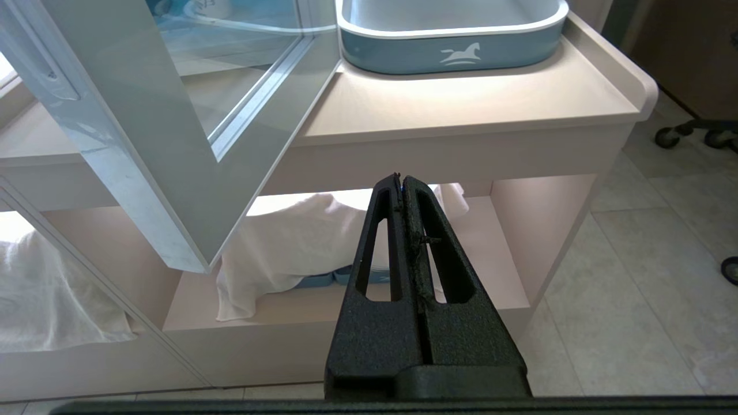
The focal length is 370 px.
How far from the blue-grey tray @ 450,34 is the surface at 296,245 in metres?
0.481 metres

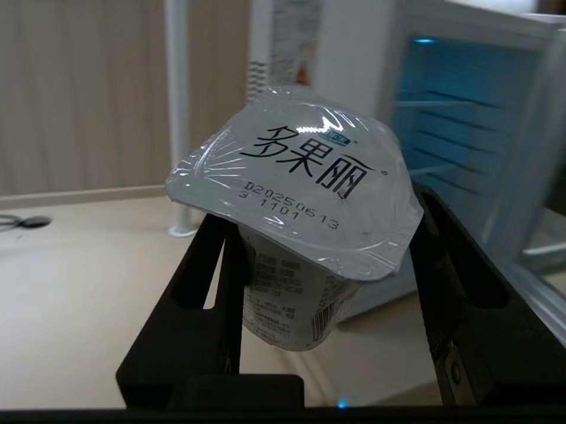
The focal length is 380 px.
How far from the mini fridge @ 353,76 is the surface at 229,152 in metres?
0.399 metres

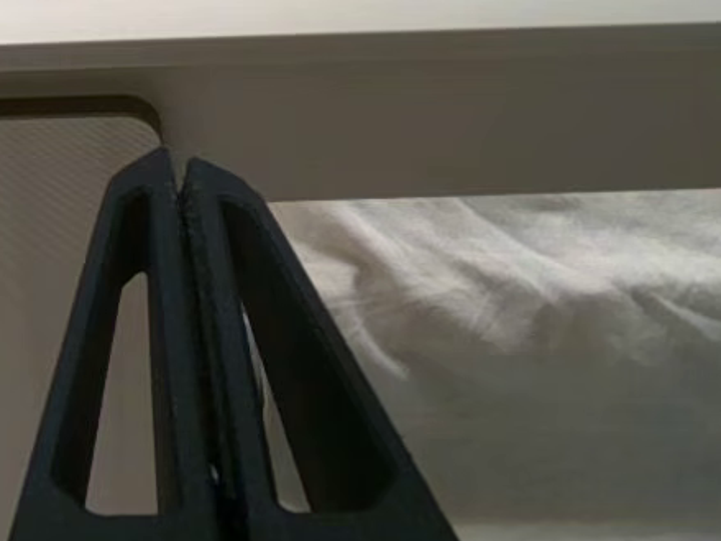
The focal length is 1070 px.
How far from the white cloth @ 710,374 is the surface at 636,383 in metres?
0.052 metres

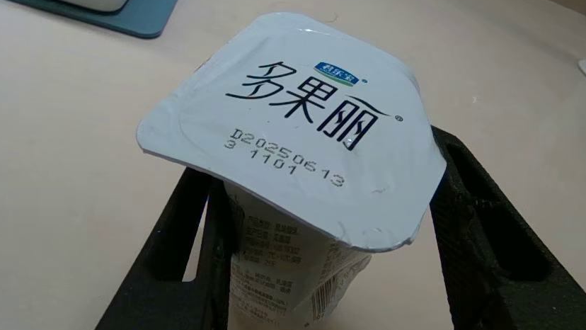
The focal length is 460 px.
How far from the surface at 21,24 is the cup @ 297,193 in metres?
0.199 metres

